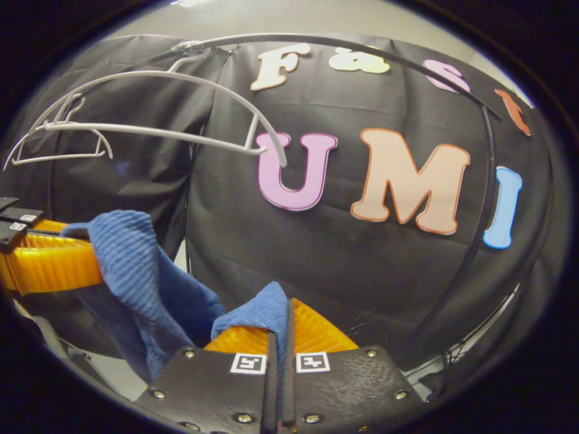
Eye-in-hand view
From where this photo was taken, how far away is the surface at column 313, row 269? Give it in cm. 59 cm.
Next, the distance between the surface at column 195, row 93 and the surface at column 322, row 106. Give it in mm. 649 mm.
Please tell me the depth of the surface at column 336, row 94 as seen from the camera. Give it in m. 0.52 m.
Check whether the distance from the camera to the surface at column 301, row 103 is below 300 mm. No.
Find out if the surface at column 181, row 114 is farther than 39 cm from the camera Yes.
